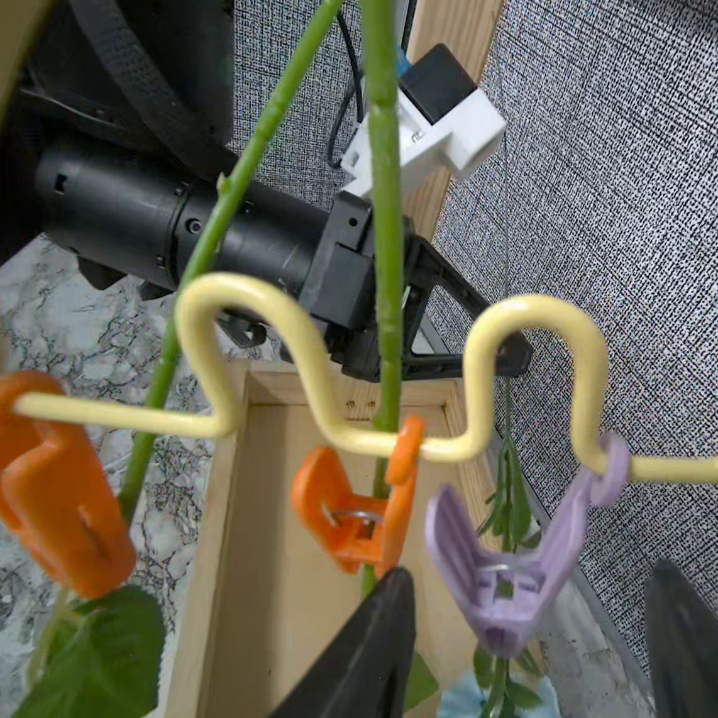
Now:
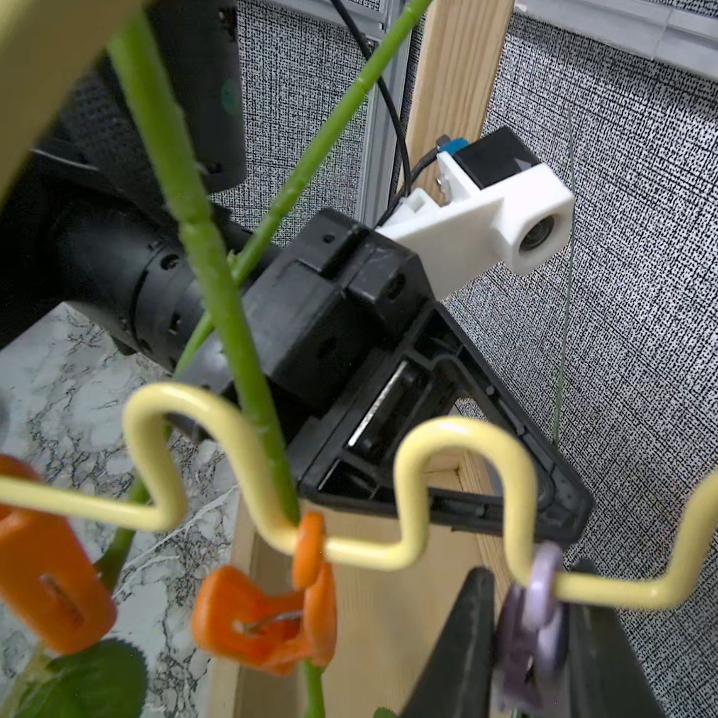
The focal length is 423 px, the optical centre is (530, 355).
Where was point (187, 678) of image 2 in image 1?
[166, 578]
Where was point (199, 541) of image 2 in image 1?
[179, 451]
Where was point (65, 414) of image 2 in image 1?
[39, 314]
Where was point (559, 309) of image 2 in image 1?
[559, 251]
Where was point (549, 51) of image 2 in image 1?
out of view
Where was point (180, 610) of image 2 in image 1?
[160, 514]
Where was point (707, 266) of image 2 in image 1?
[716, 213]
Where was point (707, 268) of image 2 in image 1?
[716, 215]
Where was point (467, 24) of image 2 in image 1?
out of view
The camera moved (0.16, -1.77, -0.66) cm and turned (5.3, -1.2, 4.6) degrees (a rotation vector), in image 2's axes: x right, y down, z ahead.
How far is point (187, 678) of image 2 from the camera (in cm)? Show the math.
Same point in image 1: (166, 578)
Lens distortion: small, but non-square pixels can throw off triangulation
Depth ≈ 31.9 cm
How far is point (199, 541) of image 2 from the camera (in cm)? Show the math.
Same point in image 1: (179, 451)
Lens distortion: small, but non-square pixels can throw off triangulation
Depth ≈ 39.4 cm
